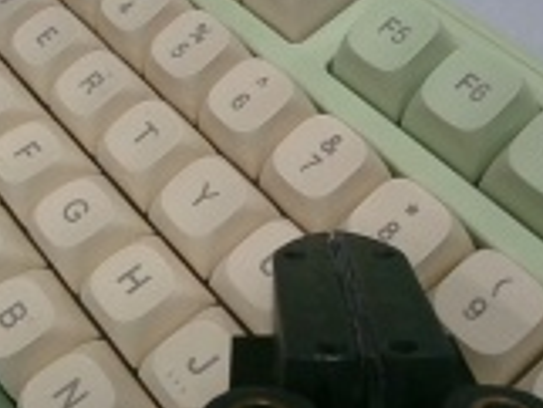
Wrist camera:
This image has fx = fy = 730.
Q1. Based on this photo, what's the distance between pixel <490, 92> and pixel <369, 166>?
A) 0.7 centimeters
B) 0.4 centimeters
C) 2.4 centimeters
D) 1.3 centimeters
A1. C

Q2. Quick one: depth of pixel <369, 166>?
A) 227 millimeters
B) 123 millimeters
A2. B

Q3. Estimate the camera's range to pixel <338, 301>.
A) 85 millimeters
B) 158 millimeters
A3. A

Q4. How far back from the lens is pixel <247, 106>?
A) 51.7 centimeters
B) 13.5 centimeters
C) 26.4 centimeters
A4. B

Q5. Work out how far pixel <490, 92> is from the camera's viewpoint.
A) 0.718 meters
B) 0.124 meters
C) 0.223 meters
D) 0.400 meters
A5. B

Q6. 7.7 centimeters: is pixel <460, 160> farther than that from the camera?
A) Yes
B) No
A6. A

